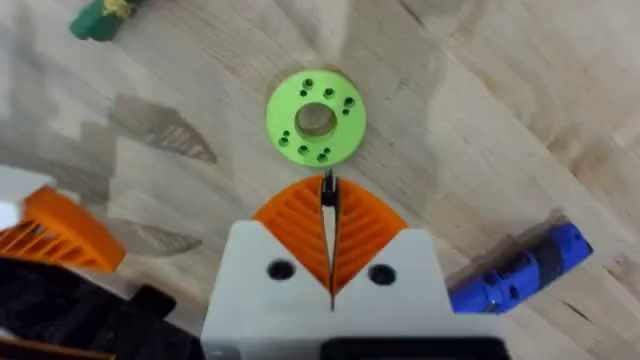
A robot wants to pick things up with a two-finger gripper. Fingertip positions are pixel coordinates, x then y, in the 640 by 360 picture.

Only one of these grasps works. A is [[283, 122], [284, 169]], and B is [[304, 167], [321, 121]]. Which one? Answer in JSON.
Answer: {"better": "B", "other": "finger_hits_object"}

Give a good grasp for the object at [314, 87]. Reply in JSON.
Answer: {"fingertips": [[256, 111], [312, 116]]}

